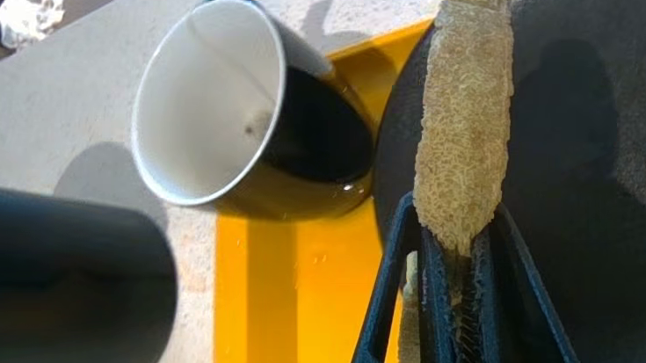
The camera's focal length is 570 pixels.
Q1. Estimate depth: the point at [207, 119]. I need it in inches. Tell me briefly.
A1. Measured from the camera, the point at [207, 119] is 11.1 in away.

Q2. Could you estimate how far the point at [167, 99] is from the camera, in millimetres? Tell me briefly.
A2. The distance between the lens and the point at [167, 99] is 273 mm.

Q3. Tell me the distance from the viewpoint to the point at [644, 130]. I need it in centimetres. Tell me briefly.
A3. The camera sees the point at [644, 130] at a depth of 20.3 cm.

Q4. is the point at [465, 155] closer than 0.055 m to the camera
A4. no

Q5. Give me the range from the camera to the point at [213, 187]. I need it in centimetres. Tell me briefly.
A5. The point at [213, 187] appears at a camera distance of 26.7 cm.

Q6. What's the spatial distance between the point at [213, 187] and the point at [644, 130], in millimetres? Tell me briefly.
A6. distance from the point at [213, 187] to the point at [644, 130] is roughly 183 mm

